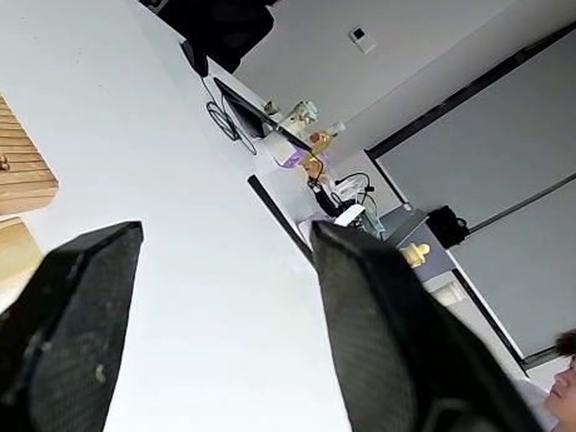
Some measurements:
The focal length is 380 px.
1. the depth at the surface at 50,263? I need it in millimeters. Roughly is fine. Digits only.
67
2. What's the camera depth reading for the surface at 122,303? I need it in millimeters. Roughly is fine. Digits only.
84
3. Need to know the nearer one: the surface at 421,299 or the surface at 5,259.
surface at 421,299
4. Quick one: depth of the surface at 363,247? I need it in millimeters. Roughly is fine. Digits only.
78
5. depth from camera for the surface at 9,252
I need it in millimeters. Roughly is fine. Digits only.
176
